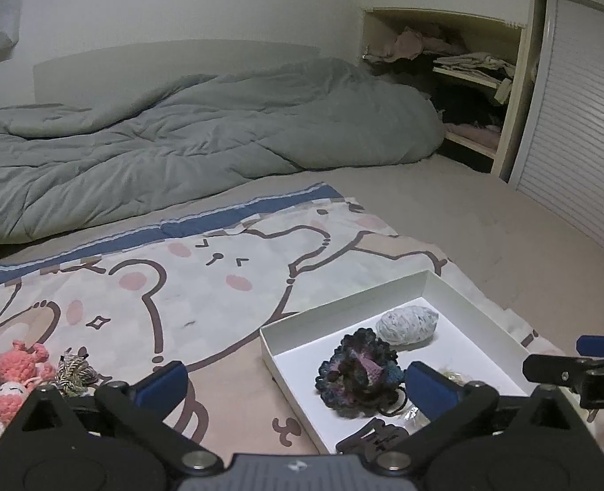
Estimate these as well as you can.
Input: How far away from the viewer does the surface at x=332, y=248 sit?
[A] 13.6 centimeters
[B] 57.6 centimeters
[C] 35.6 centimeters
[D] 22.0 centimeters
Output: B
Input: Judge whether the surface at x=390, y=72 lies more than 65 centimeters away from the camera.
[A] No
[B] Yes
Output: B
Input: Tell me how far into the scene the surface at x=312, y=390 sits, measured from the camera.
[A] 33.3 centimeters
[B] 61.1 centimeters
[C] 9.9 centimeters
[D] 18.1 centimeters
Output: A
